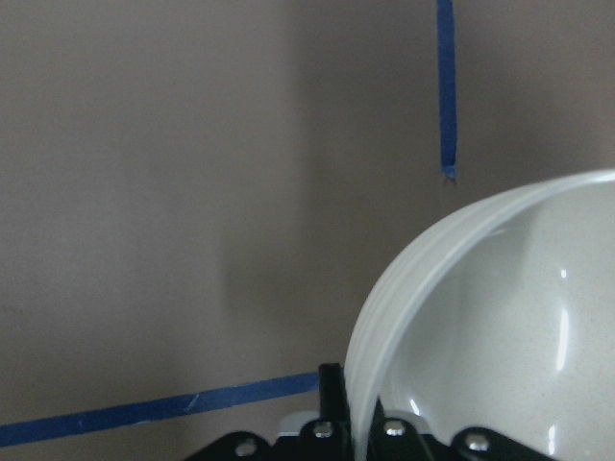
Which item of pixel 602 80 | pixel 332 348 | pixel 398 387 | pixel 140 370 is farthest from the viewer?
pixel 602 80

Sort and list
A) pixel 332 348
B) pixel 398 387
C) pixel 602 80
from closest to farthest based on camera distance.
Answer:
pixel 398 387, pixel 332 348, pixel 602 80

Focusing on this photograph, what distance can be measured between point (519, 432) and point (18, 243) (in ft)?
0.73

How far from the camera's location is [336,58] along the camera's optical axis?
21.2 cm

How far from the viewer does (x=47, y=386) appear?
194 mm

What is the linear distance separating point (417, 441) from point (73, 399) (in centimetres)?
16.0

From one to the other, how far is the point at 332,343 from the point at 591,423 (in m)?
0.11

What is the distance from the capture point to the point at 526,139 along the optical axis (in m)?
0.24

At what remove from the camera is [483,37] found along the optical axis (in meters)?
0.23

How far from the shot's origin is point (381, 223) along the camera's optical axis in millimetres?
225

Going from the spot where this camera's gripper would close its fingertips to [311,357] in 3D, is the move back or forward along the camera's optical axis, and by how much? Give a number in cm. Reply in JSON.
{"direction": "forward", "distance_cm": 6.2}

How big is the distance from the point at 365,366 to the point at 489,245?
70 mm

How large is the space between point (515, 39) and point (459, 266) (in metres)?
0.14

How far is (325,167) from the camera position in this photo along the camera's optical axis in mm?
215

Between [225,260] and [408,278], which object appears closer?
[408,278]

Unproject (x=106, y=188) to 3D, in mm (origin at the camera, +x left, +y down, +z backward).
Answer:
(88, -19, -193)

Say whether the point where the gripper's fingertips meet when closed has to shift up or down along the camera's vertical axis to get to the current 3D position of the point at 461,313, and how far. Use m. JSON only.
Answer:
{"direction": "up", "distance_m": 0.025}

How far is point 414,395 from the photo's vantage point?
18.3cm

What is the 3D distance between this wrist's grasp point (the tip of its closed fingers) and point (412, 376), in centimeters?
3.6

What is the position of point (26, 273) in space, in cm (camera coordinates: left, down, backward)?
(12.0, 1.7, -18.9)

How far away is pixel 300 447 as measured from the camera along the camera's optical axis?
0.11m

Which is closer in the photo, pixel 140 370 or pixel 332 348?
pixel 140 370

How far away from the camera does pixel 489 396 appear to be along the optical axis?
0.602 ft

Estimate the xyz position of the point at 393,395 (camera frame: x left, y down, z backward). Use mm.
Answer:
(-33, 65, -179)

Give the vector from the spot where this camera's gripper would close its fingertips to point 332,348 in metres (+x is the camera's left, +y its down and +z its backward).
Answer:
(0.001, 0.001, -0.064)

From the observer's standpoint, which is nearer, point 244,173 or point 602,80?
point 244,173

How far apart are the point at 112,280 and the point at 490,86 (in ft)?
0.69
